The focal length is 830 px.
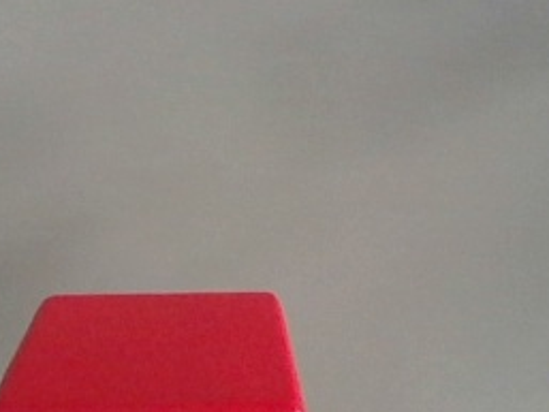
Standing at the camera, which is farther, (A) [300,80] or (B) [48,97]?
(A) [300,80]

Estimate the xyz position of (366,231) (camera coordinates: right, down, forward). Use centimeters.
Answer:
(4.4, 1.2, 41.2)

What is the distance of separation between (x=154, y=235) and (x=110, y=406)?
259 mm

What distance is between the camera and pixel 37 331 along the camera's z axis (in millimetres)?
151

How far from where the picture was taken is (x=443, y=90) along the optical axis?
40.1cm

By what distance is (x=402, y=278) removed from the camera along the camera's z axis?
16.74 inches

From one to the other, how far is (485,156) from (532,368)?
0.414 ft

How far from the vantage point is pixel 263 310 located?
0.524 feet

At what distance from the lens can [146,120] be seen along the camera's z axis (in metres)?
0.365

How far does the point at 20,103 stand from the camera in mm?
347

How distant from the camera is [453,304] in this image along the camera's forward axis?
0.438 metres

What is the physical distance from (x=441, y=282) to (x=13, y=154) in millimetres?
221

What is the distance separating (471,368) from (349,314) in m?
0.079

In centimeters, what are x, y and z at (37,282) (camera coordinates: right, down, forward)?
(-10.8, 3.5, 37.3)

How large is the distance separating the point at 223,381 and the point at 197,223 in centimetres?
25.5

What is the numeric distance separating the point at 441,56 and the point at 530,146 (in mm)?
70

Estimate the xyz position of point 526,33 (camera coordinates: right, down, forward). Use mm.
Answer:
(121, -84, 404)

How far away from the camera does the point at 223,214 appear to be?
0.388m

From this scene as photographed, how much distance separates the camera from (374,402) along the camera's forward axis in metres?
0.443
